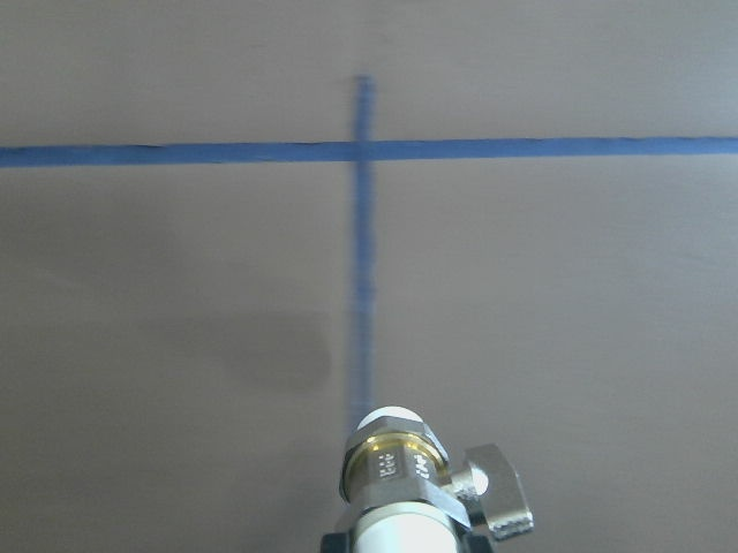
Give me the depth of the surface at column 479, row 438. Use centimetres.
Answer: About 29.4 centimetres from the camera.
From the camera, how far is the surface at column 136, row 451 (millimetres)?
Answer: Depth: 267 millimetres.
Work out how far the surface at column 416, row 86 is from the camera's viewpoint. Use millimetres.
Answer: Estimated at 278 millimetres.
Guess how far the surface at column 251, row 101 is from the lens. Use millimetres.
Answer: Around 265 millimetres.
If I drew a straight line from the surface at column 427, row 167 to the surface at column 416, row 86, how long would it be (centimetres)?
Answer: I'd say 4.2 centimetres.
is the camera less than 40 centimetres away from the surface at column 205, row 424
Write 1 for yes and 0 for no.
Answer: 1
